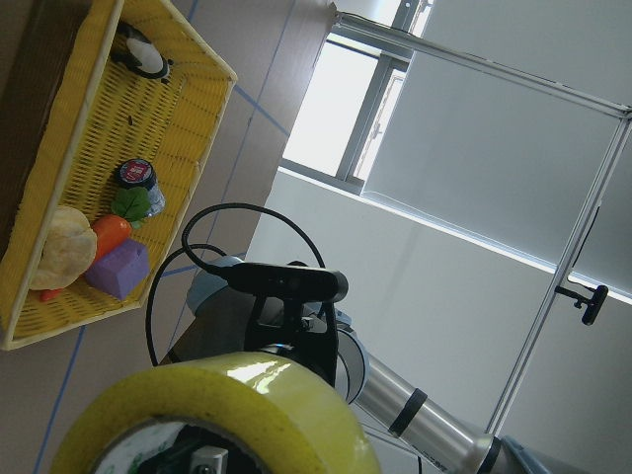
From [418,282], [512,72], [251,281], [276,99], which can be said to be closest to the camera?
[251,281]

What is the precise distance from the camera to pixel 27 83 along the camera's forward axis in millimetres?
428

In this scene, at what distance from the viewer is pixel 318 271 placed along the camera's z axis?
342 millimetres

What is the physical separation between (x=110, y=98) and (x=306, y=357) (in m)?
0.403

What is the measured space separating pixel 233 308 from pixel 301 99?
1.104 metres

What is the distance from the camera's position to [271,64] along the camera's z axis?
104.7 cm

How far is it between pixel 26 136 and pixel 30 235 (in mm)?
97

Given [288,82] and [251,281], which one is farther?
[288,82]

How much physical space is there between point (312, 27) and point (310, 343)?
3.563 ft

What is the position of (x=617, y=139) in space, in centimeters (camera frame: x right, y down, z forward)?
(85.9, -28.3, 130.1)

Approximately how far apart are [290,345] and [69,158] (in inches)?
10.81

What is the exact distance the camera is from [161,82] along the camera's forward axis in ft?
2.066

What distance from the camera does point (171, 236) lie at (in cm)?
72.1

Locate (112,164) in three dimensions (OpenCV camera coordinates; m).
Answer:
(-0.269, -0.098, 0.603)

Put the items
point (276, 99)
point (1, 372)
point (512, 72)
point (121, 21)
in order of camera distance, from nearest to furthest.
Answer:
1. point (121, 21)
2. point (1, 372)
3. point (276, 99)
4. point (512, 72)

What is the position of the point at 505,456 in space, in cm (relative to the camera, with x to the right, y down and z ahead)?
(22.7, 26.2, 54.9)

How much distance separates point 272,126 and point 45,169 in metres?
0.824

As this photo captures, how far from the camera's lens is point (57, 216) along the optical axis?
49.3 centimetres

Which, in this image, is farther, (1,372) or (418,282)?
(418,282)

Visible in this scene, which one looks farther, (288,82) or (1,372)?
(288,82)

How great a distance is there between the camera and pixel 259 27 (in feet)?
2.960

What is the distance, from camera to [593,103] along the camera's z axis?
1304 mm

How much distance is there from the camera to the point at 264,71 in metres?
1.026
